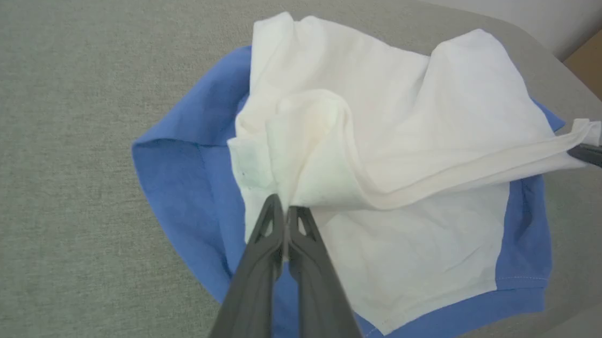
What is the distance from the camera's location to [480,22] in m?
0.434

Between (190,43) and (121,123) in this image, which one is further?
(190,43)

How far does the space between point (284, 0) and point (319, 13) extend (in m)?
0.048

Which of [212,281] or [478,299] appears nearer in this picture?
[212,281]

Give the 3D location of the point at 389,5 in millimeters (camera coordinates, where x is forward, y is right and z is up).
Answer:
(377, 129, 240)

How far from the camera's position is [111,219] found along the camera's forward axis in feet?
0.489

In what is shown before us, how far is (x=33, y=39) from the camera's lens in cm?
20.0

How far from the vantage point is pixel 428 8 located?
1.330 feet

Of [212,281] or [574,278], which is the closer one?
[212,281]

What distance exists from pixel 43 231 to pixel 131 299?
6.3cm

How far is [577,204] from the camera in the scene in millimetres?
262

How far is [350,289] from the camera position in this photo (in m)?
0.163

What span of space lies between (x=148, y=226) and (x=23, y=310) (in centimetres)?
7.0

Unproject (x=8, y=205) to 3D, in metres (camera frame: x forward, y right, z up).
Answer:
(0.138, -0.167, -0.021)

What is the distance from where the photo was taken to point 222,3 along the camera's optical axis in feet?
0.923

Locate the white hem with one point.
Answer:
(285,191)

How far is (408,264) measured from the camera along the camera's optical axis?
7.07 inches

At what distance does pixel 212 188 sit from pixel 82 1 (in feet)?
0.829
